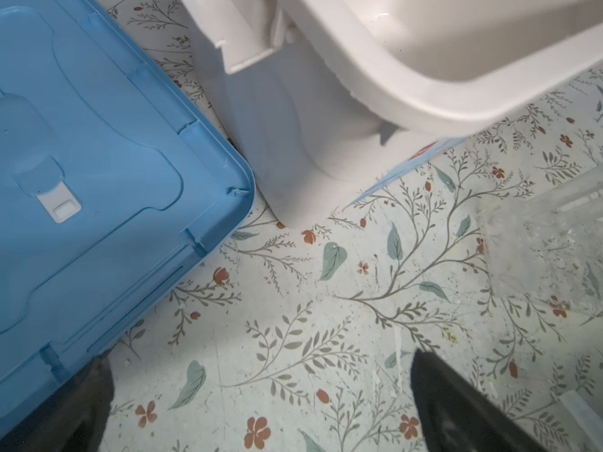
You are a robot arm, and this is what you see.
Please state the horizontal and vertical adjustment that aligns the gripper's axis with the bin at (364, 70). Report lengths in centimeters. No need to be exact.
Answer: The gripper should go 3 cm right and 8 cm up.
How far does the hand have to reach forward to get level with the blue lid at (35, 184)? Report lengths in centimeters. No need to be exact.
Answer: Something like 14 cm.
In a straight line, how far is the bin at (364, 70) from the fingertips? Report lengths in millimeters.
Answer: 89 mm, roughly.
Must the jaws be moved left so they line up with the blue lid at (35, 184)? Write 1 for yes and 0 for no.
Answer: 1
